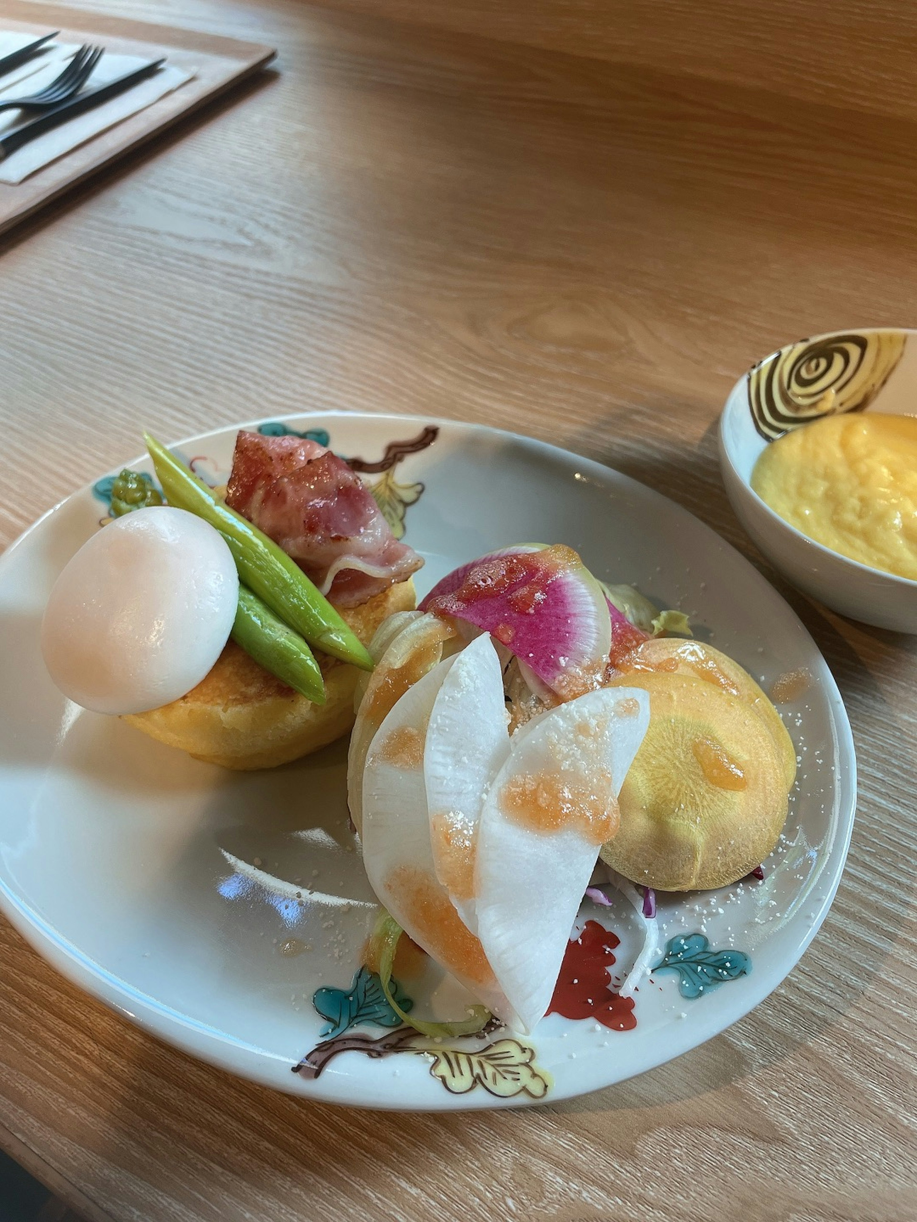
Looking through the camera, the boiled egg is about 0.24m away.
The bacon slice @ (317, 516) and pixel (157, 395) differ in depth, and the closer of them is the bacon slice @ (317, 516).
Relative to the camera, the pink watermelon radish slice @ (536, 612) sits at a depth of 0.25m.
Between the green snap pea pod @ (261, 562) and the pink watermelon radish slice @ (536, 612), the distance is 0.07m.
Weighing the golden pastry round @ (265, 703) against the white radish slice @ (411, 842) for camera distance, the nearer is the white radish slice.
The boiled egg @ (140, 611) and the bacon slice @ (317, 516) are 0.05m apart.
